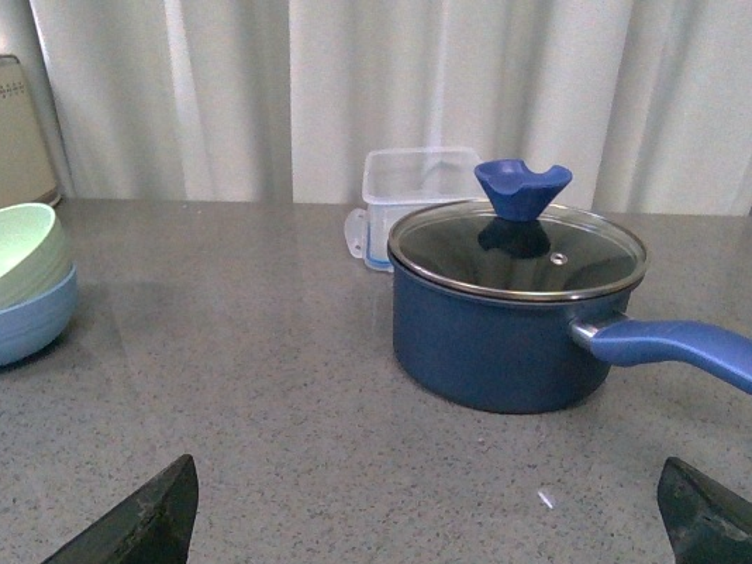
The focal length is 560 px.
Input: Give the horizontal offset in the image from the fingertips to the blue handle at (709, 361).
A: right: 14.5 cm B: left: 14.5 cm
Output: A
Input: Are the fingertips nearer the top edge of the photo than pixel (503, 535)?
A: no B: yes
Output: B
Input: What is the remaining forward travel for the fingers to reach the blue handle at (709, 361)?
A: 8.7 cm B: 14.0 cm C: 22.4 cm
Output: B
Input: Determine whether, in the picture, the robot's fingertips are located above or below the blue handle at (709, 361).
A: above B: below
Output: B
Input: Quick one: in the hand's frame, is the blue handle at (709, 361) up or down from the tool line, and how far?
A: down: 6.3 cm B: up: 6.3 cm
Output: A
